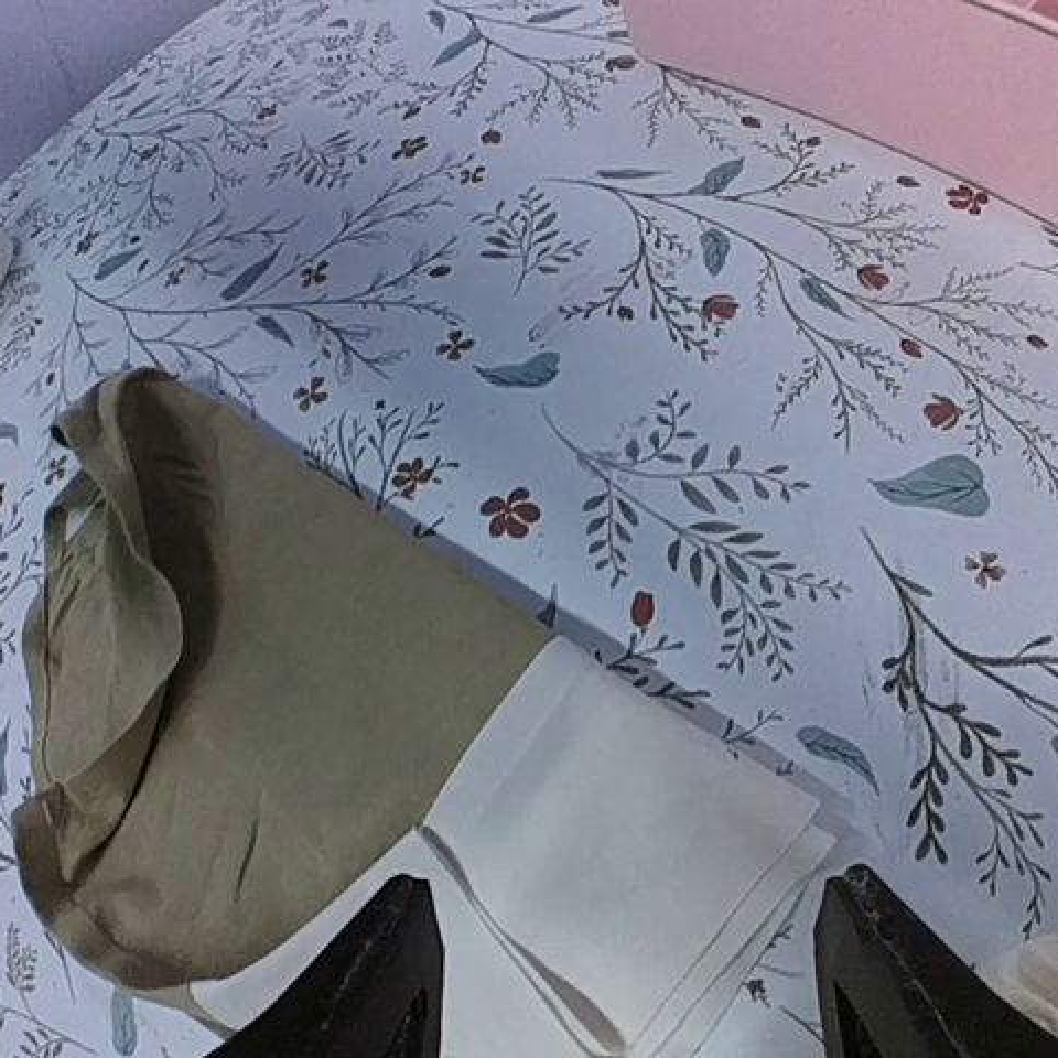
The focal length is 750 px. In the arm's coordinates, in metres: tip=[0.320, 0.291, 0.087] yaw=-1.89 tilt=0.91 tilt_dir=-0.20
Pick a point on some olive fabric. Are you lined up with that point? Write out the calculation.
Olive fabric: at (265, 677)
Where the gripper would land if lowered straight down: (678, 891)
Offset right in the picture ≈ -0.114 m
Offset up in the picture ≈ 0.055 m
Picture right, in the arm's axes = (cos(yaw), sin(yaw)) = (cos(-1.89), sin(-1.89)) = (-0.314, -0.949)
Picture up, in the arm's axes = (-sin(yaw), cos(yaw)) = (0.949, -0.314)
Move = offset right × picture right + offset up × picture up = -0.114 × (-0.314, -0.949) + 0.055 × (0.949, -0.314) = (0.088, 0.091) m
New position = tip + move = (0.320, 0.291) + (0.088, 0.091) = (0.408, 0.382) m
Length of the move = √(0.088² + 0.091²) = 0.127 m
Lined up (within 0.02 m)? 0.127 ≥ 0.02, so no
